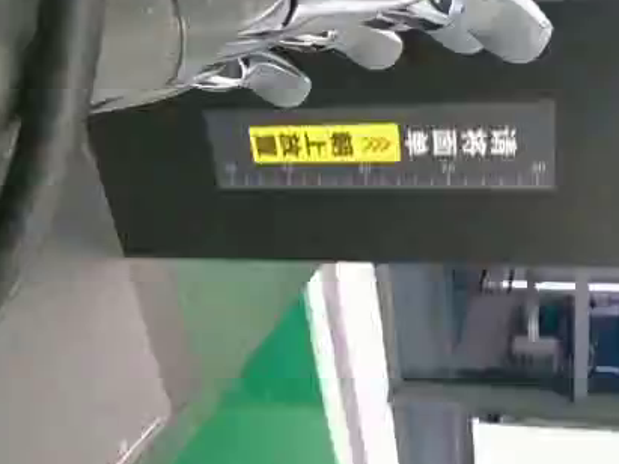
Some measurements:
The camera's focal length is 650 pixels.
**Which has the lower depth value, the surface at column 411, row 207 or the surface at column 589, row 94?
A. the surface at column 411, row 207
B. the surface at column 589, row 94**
B

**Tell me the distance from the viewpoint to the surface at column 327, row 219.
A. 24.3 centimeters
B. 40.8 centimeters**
B

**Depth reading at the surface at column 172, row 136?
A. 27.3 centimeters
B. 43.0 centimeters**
B

